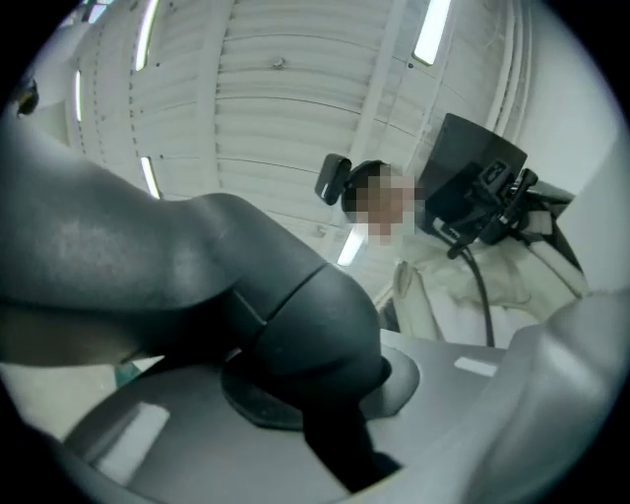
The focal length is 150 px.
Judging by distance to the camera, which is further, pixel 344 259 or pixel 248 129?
pixel 344 259

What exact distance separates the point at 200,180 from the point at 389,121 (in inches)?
94.77

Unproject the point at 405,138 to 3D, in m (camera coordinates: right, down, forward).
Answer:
(0.940, -1.148, 1.171)

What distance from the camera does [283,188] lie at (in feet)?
5.698

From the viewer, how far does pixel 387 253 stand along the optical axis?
2.185 meters

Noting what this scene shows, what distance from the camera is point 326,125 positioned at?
1233 mm

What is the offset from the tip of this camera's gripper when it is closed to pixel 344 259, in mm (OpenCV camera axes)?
(403, 79, 1869)

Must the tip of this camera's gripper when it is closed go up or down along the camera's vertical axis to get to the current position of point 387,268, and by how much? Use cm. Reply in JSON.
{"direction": "down", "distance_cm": 26.7}

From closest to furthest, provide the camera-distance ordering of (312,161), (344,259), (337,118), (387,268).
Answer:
(337,118) < (312,161) < (344,259) < (387,268)

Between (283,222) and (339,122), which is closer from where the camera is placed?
(339,122)

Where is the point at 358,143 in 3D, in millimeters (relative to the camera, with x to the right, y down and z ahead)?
(439, -1036, 1229)

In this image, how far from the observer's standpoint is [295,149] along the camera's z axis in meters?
1.420

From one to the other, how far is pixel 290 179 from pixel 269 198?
397mm

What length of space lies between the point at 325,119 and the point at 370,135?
479 millimetres

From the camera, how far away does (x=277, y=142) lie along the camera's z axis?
54.34 inches

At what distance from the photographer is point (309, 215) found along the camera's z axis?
6.388ft

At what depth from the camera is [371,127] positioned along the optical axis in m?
1.167

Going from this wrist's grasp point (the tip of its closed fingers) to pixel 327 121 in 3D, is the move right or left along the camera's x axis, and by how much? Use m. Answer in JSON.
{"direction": "right", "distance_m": 0.128}

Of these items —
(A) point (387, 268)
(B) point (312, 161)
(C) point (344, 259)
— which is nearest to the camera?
(B) point (312, 161)

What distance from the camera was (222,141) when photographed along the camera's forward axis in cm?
135.9

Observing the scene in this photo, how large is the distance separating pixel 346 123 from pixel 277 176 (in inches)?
38.14

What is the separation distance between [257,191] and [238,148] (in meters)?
0.580

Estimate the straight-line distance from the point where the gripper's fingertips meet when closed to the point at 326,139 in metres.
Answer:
1.713

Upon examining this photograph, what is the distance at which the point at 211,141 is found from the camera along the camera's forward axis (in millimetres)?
1298

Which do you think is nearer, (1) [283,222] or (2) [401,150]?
(2) [401,150]

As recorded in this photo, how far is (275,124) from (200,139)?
0.868 meters

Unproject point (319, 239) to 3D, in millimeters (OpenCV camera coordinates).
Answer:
(86, -149, 2201)
